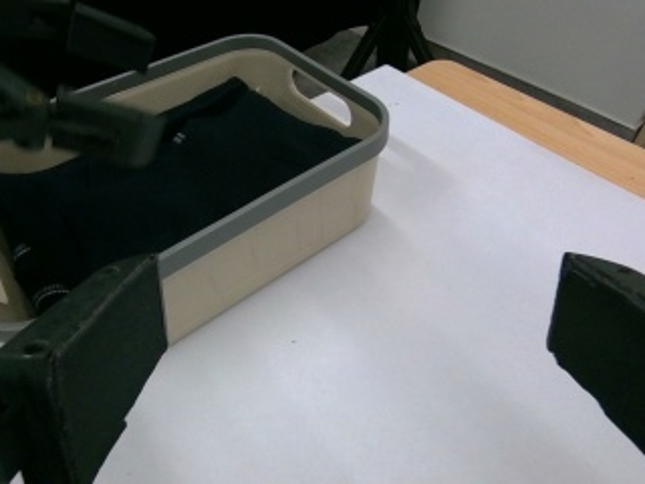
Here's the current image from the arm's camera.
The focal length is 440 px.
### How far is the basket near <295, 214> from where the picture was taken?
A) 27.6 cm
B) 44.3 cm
A) 27.6 cm

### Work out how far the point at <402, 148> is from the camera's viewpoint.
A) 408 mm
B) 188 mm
A) 408 mm

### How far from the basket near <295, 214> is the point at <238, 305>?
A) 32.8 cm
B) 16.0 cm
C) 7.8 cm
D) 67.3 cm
C) 7.8 cm

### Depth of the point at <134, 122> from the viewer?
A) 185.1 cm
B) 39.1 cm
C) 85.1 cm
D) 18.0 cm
D) 18.0 cm

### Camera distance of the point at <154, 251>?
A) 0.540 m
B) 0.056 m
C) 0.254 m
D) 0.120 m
C) 0.254 m

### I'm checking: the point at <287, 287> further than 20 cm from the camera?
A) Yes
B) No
A) Yes

